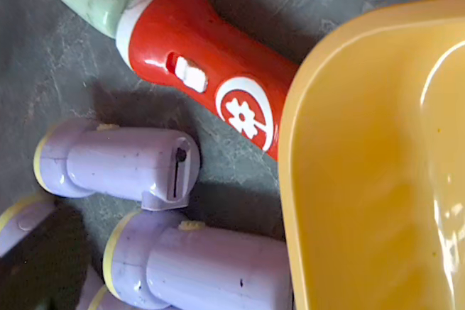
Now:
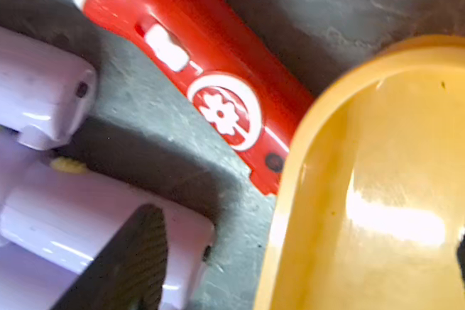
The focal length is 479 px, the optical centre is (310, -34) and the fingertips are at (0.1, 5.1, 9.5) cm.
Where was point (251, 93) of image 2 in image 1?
[257, 87]
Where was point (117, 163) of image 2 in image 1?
[231, 216]
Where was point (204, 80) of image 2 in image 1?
[221, 90]
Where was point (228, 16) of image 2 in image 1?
[235, 38]
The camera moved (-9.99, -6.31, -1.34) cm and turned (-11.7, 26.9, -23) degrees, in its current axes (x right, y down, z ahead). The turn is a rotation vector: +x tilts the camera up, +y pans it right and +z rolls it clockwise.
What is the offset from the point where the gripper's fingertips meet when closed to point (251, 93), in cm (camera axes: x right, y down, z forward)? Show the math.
Same point in image 1: (257, 87)
Lens distortion: small
Without the rotation = (257, 87) rotated by (11.7, -26.9, 23) degrees = (-26, -85)
Disparity in x = -26 - 251 = -277 px
Pixels from centre = -26 - 310 = -336 px
Depth = (focal length * move right - pixels from centre * move ahead) / disparity = (479 * (-9.99) - (-336) * (-1.34)) / (-277) = (-4785.21 - 450.24) / (-277) = -5235.45 / (-277) = 18.9 cm
Right of the camera ~ -2.3 cm
Down from the camera ~ 4.7 cm
Offset = (right, down, depth) - fingertips = (-2.3, 4.7, 18.9) - (0.1, 5.1, 9.5) = (-2.4, -0.4, 9.4) cm
Would the fingertips close on that exact spot? no
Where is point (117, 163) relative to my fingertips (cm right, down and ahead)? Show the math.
Same point in image 1: (231, 216)
Lens distortion: small
Without the rotation = (231, 216) rotated by (11.7, -26.9, 23) degrees = (-115, 43)
Disparity in x = -115 - 117 = -232 px
Pixels from centre = -115 - 310 = -425 px
Depth = (focal length * move right - pixels from centre * move ahead) / disparity = (479 * (-9.99) - (-425) * (-1.34)) / (-232) = (-4785.21 - 569.5) / (-232) = -5354.71 / (-232) = 23.1 cm
Right of the camera ~ -9.3 cm
Down from the camera ~ 8.9 cm
Offset = (right, down, depth) - fingertips = (-9.3, 8.9, 23.1) - (0.1, 5.1, 9.5) = (-9.4, 3.8, 13.6) cm
Would the fingertips close on that exact spot? no
